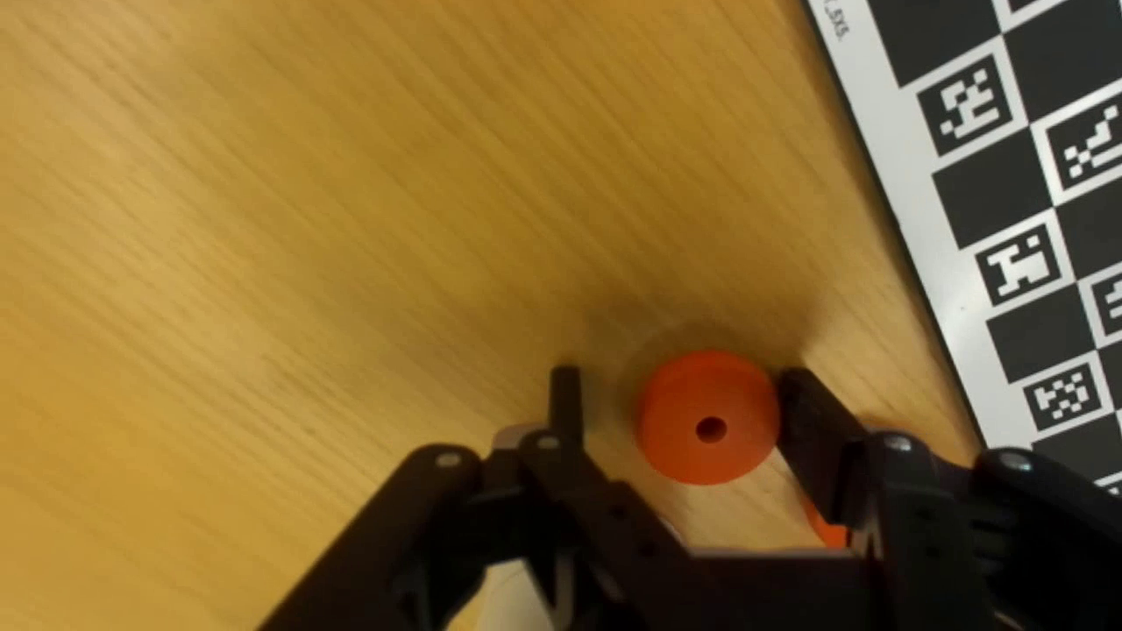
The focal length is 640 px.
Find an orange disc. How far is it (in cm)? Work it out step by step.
Location: (706, 428)
Opposite edges: (638, 417), (778, 417)
Span in the image = 778 - 638 = 140 px
Real span ≈ 3.4 cm
Depth = focal length * real span / span in the image = 640 * 3.4 / 140 = 15.5 cm
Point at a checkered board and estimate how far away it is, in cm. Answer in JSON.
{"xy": [979, 80], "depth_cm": 12.9}
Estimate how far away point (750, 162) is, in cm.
14.4
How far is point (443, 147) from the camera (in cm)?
14.3
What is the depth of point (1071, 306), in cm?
14.8
